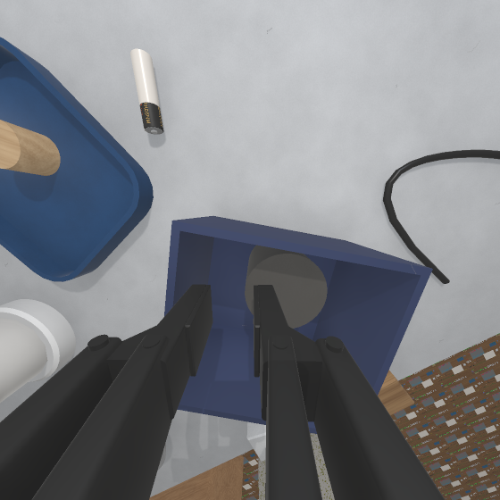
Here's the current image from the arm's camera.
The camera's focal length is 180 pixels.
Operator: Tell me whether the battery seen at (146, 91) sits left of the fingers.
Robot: Yep.
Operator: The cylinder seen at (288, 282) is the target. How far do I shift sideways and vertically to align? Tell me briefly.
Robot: 3.2 centimetres right and 0.6 centimetres up, then it's aligned.
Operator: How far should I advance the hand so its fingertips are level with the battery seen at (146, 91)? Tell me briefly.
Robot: 7.4 centimetres ahead.
